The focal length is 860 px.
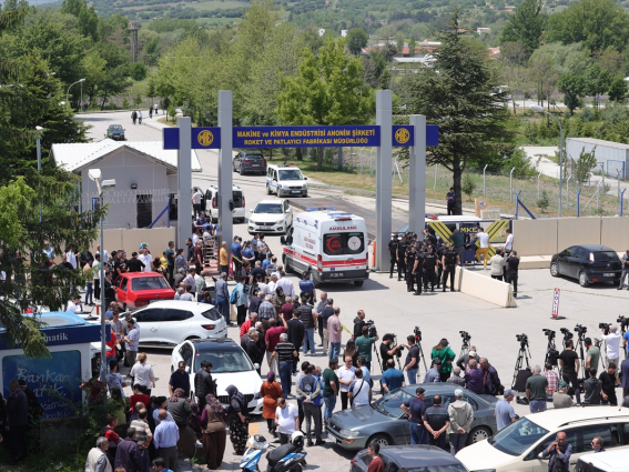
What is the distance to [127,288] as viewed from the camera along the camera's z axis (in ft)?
78.6

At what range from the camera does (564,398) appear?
15.0m

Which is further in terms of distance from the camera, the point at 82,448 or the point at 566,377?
the point at 566,377

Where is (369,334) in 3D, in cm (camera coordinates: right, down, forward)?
(119, 212, 1840)

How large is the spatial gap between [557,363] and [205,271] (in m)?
15.2

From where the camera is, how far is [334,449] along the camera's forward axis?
15.1 m

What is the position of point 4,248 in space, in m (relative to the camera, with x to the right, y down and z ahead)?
(-4.86, 0.19, 13.45)

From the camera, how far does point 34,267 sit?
13.9m

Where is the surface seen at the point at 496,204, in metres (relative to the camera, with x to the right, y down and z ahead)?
(10.24, -1.75, 48.12)

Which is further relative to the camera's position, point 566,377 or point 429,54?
point 429,54

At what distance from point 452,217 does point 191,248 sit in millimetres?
10777

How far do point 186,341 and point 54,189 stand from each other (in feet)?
15.8

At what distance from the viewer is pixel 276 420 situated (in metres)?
14.4

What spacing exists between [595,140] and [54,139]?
47.2 metres

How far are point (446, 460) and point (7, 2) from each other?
35.5 ft

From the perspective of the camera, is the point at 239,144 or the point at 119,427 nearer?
the point at 119,427

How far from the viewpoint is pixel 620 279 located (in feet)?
96.3

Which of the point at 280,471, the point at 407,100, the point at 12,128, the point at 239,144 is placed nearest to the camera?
the point at 280,471

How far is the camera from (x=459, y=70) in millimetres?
47412

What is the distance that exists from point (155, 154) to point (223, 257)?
338 inches

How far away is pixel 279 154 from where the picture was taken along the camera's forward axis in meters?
71.3

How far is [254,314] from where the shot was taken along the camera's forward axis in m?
20.0

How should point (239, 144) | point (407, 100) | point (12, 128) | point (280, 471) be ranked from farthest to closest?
point (407, 100) > point (239, 144) > point (12, 128) > point (280, 471)
